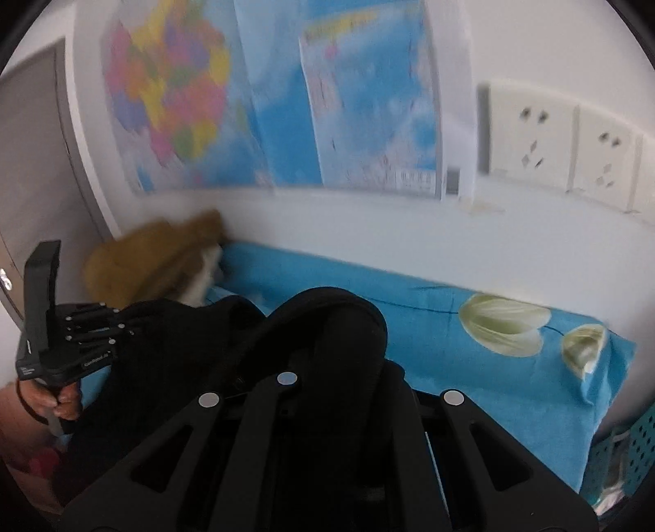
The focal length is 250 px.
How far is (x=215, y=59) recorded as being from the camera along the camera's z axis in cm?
23.5

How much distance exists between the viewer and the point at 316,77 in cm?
21.1

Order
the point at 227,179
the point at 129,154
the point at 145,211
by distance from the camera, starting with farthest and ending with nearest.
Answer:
the point at 145,211 > the point at 129,154 > the point at 227,179

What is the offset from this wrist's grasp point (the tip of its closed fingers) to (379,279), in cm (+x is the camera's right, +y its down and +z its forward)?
(6.4, -1.6, 18.7)

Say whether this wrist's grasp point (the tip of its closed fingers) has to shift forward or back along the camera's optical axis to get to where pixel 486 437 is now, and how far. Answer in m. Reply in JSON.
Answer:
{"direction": "back", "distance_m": 0.082}

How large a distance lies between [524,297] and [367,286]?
7.89 inches

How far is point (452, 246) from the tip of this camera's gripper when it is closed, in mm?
185

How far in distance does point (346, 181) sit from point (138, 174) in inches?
25.27

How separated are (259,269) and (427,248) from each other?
0.269 meters

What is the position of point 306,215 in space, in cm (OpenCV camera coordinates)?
(-2.8, -6.3, 32.7)

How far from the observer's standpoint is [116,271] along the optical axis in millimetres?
321

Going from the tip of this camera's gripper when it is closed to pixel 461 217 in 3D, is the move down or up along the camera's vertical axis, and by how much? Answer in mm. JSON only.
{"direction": "up", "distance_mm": 82}

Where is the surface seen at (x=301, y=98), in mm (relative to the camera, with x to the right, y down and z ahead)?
(-28, -180, 233)

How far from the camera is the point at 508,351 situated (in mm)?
226

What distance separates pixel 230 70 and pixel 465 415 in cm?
38.7

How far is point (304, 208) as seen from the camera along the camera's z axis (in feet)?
1.057

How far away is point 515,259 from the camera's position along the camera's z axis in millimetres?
210

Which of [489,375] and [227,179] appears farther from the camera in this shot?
[227,179]

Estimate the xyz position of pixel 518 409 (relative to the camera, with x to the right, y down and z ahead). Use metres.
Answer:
(0.197, 0.150, 0.170)

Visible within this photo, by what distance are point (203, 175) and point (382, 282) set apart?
34.7 centimetres

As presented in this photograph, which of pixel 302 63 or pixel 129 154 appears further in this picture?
pixel 129 154

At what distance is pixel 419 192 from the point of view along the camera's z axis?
0.774ft

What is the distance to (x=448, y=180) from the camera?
213 millimetres

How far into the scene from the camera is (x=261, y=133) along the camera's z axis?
28.2 cm

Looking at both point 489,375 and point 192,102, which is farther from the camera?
point 192,102

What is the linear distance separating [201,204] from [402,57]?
42.1 centimetres

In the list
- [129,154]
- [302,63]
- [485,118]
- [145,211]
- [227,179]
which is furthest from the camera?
[145,211]
